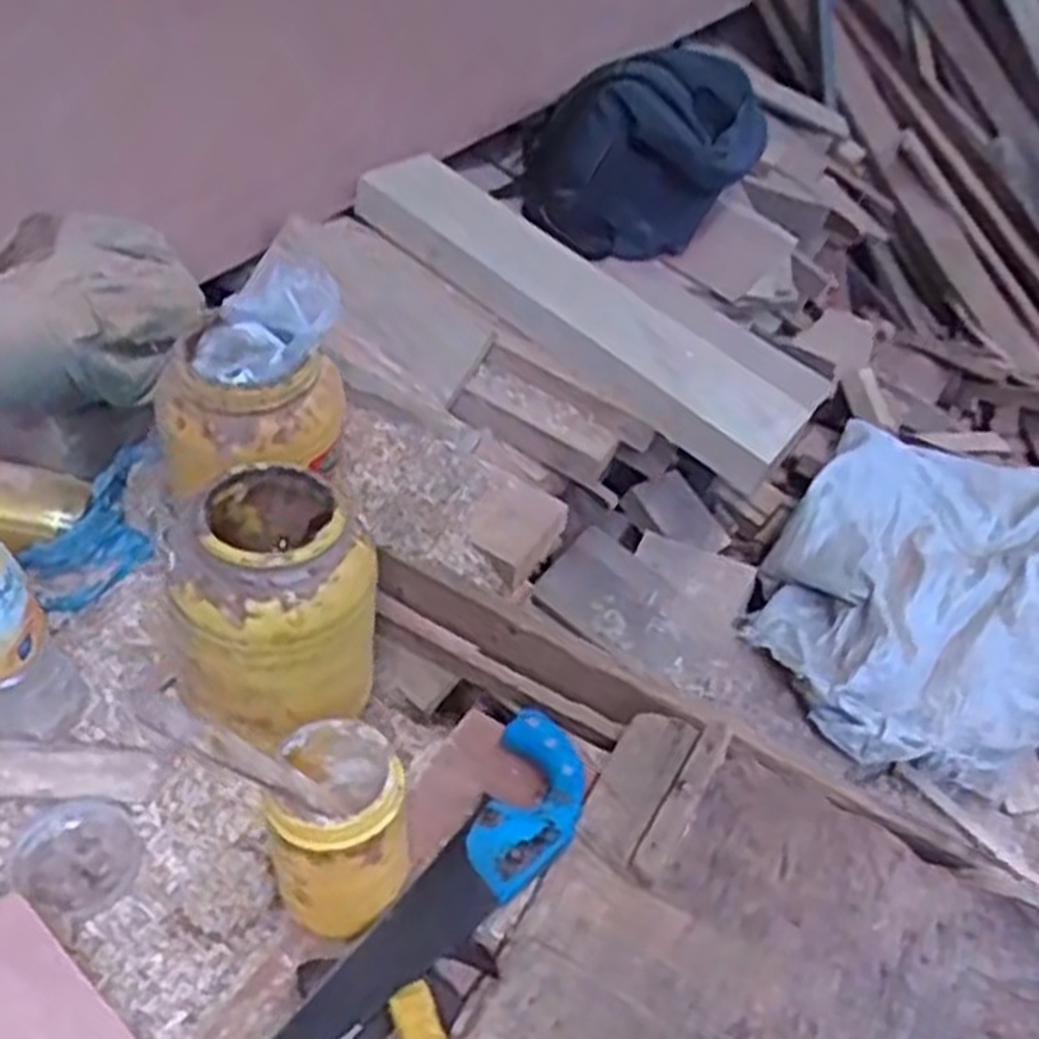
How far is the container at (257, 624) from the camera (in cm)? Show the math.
Edge pixels: (270, 464), (270, 749)
Real size ~ 22.0 cm
Size in pixels = 749 - 464 = 285 px
Focal length ~ 1080 px
Depth = focal length * real size / size in pixels = 1080 * 22.0 / 285 = 83.4 cm
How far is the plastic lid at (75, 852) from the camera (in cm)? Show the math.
Edge pixels: (9, 858), (141, 858)
Real size ~ 9.8 cm
Size in pixels = 141 - 9 = 132 px
Depth = focal length * real size / size in pixels = 1080 * 9.8 / 132 = 80.2 cm
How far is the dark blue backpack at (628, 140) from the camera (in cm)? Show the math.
Edge pixels: (724, 58), (567, 246)
Real size ~ 30.4 cm
Size in pixels = sqrt((724 - 567)**2 + (246 - 58)**2) = 245 px
Depth = focal length * real size / size in pixels = 1080 * 30.4 / 245 = 134.0 cm
